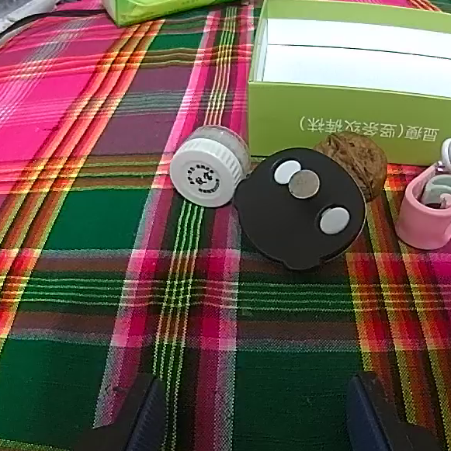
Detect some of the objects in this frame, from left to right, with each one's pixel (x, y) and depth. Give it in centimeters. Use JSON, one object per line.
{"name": "black round disc", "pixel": [285, 228], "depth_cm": 15.8}
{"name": "brown walnut", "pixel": [363, 159], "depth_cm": 16.9}

